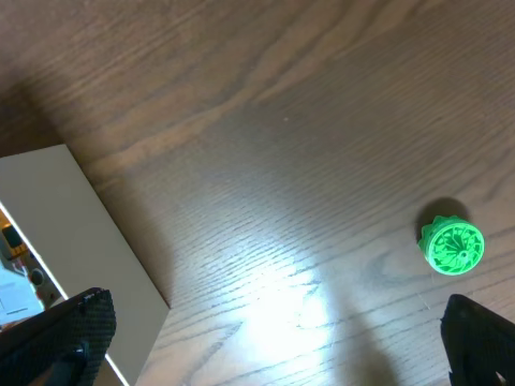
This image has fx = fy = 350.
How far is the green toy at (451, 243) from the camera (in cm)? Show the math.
Real size ≈ 5.4 cm
Edges: (433, 220), (470, 268)
Apparent size = √((470 − 433)² + (268 − 220)²) = 61 px
Depth = focal length × real size ÷ apparent size = 350 × 5.4 ÷ 61 = 31.0 cm
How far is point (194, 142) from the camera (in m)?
0.308
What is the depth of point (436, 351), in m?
0.367
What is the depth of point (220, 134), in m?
0.307
